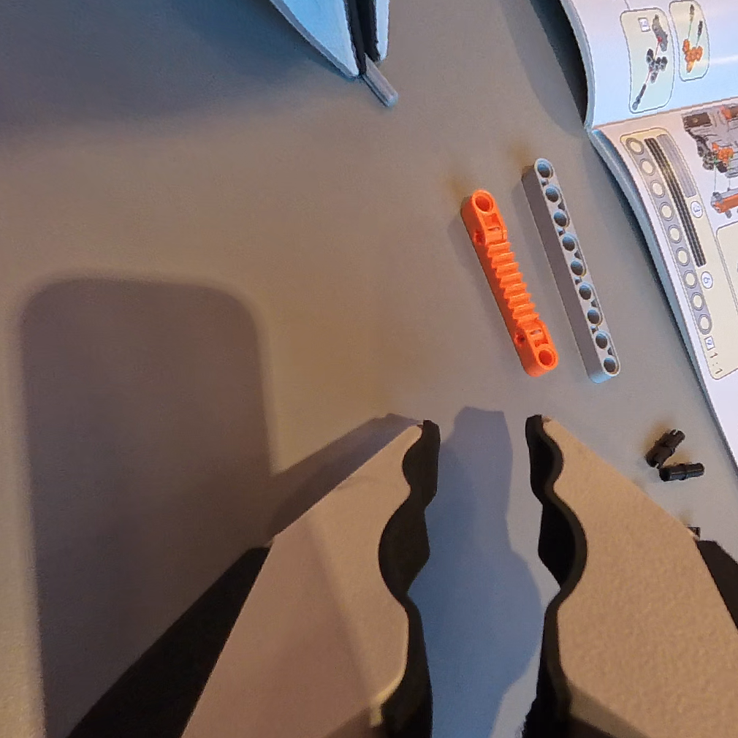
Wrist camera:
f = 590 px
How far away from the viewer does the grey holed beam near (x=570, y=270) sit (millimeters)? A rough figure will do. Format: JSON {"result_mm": 183}
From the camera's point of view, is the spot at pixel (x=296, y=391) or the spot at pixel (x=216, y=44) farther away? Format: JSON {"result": "spot at pixel (x=216, y=44)"}
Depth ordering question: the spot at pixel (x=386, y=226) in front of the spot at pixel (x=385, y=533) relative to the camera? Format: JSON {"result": false}
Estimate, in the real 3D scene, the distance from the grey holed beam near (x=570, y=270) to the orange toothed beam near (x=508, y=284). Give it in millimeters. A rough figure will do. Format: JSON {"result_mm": 23}
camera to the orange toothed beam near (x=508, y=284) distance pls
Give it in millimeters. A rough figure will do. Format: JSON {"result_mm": 176}
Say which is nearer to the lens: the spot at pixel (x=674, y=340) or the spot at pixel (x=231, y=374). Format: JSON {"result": "spot at pixel (x=231, y=374)"}
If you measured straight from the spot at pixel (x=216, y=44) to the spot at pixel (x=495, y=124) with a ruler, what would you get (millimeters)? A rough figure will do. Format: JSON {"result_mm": 80}
